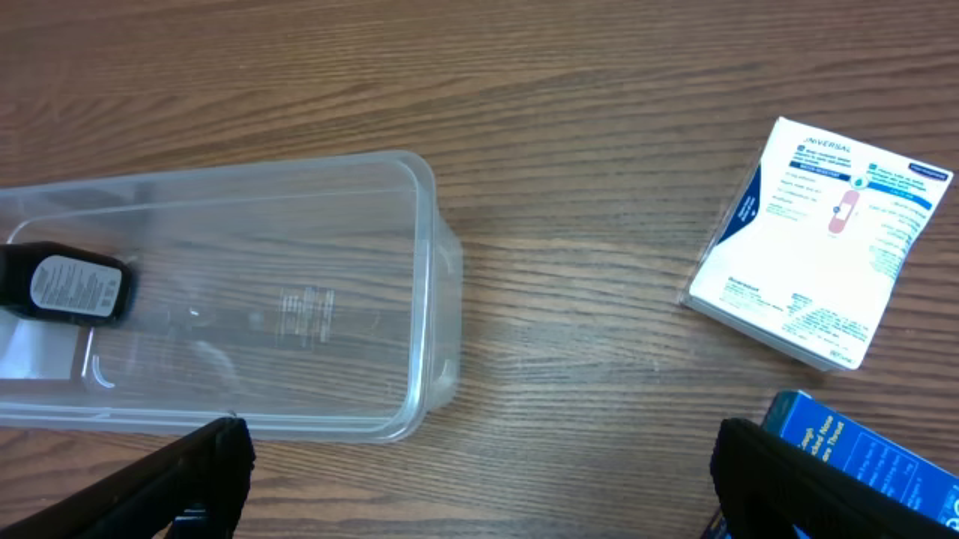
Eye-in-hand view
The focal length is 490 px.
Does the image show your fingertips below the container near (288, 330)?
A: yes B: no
A

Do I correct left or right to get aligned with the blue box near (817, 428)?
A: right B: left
A

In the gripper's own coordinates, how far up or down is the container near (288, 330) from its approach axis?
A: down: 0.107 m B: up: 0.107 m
A

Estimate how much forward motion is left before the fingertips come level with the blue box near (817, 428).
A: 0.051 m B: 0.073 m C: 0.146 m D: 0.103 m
D

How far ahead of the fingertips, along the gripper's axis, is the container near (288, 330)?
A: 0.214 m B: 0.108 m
A

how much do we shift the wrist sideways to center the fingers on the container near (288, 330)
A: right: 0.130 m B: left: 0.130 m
B

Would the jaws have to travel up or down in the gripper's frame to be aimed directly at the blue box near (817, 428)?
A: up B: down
B

